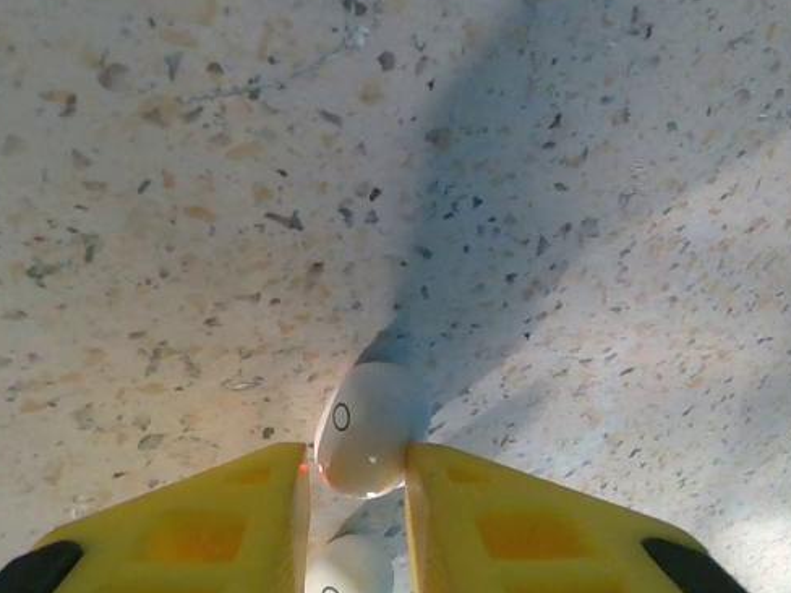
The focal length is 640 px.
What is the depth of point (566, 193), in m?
0.097
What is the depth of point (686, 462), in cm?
17.2
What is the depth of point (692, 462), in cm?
17.4
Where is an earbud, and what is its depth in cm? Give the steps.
Location: (375, 415)
Edges: (341, 493), (401, 365)
Size in the image = sqrt((401 - 341)^2 + (493 - 365)^2) = 141 px
Actual size ≈ 2.1 cm
Depth = focal length * actual size / size in the image = 640 * 2.1 / 141 = 9.5 cm
